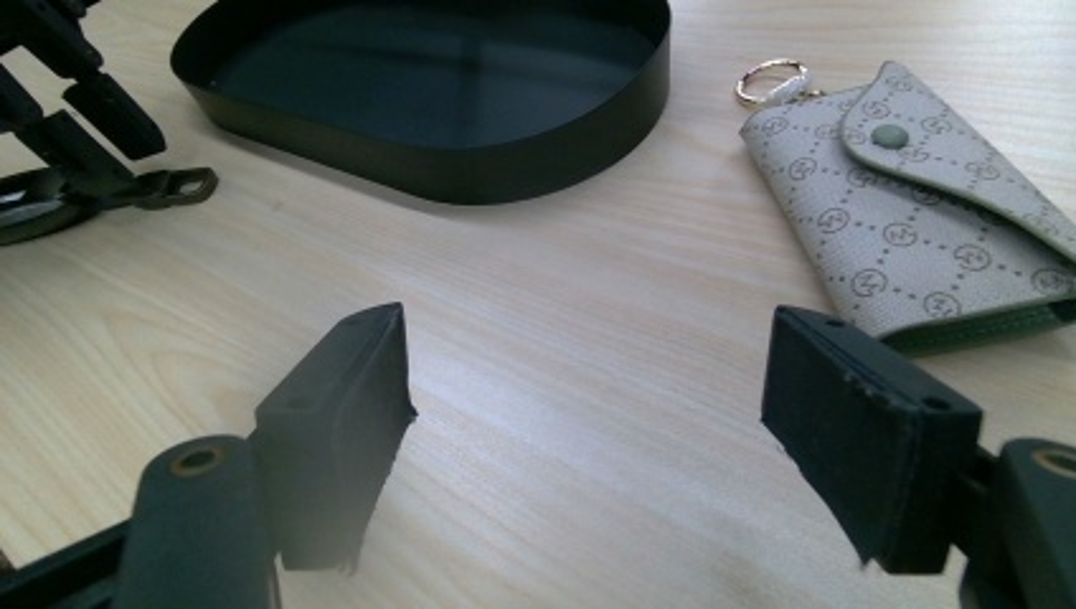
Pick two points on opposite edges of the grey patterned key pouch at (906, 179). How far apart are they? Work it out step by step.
Actual span ~ 9.3 cm
Opposite edges: (857, 89), (994, 338)
Span in the image = sqrt((994 - 857)**2 + (338 - 89)**2) = 284 px
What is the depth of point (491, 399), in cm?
17.1
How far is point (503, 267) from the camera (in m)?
0.204
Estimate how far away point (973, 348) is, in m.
0.153
